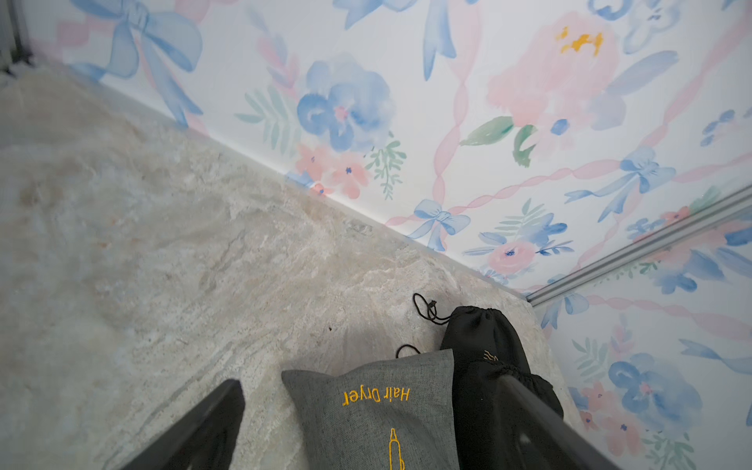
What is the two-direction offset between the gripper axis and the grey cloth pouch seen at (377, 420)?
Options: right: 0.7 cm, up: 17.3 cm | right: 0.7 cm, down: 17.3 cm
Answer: right: 0.7 cm, down: 17.3 cm
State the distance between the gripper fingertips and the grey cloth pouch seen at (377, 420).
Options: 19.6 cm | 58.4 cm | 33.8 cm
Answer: 19.6 cm
